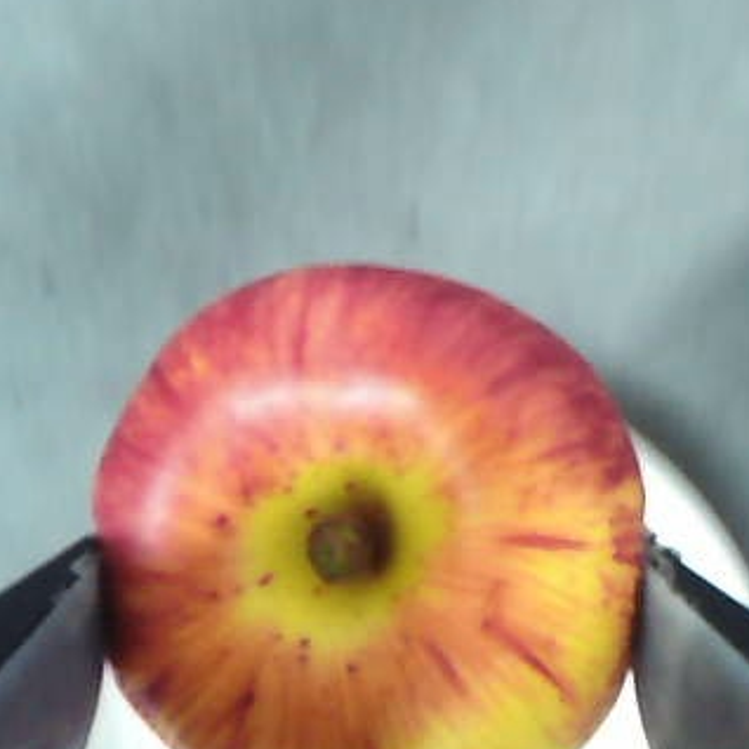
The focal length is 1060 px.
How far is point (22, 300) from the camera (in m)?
0.346
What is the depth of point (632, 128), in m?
0.307
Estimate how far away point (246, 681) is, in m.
0.113
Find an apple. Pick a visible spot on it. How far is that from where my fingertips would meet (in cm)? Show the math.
Where the fingertips would meet: pixel (385, 564), depth ≈ 13.4 cm
Apple: pixel (370, 502), depth ≈ 11.5 cm
Ahead = object depth - fingertip depth = 11.5 - 13.4 = -1.9 cm
Right of the fingertips ≈ -0.2 cm
Down from the fingertips ≈ -1.0 cm
Straight-line distance = √(ahead² + right² + down²) = √((-1.9)² + (-0.2)² + (-1.0)²) = 2.2 cm
